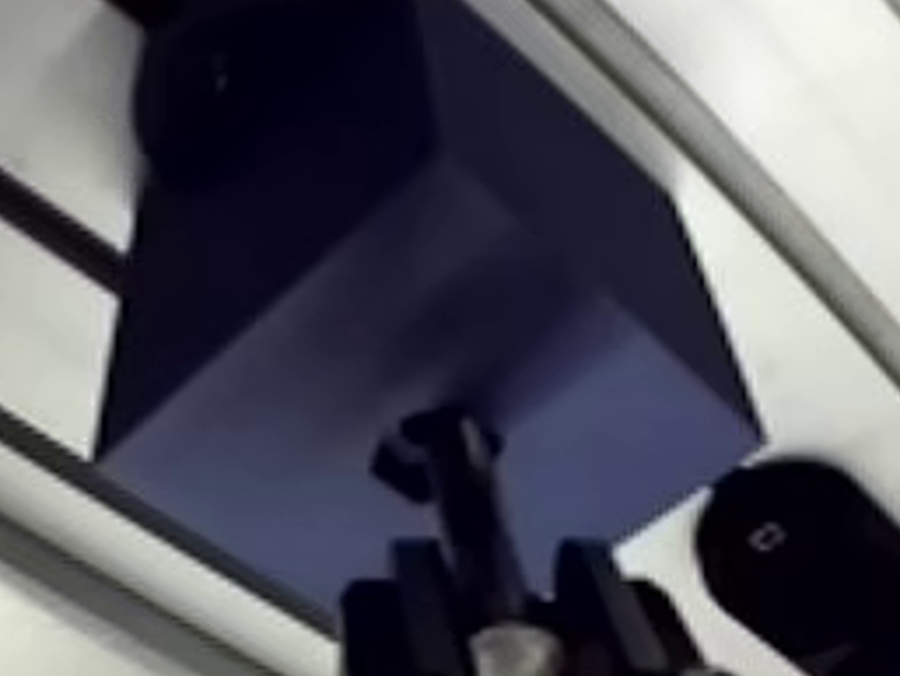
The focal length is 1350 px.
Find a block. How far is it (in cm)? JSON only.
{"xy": [397, 246], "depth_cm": 17.5}
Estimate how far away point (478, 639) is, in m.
0.165
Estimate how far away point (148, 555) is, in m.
0.323
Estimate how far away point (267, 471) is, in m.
0.202
